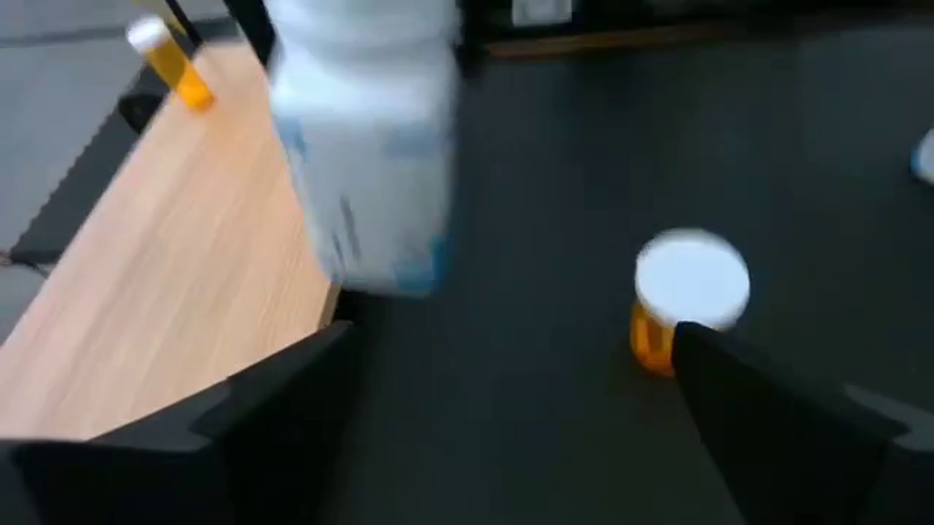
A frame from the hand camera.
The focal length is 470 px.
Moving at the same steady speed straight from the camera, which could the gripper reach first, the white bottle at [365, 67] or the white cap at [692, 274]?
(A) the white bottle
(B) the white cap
(A)

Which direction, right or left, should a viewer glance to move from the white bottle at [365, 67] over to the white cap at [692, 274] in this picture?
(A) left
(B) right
(B)

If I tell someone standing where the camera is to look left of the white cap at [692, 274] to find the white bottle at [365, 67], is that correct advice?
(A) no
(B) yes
(B)

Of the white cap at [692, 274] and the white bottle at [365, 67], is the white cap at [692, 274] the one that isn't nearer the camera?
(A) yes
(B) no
(A)

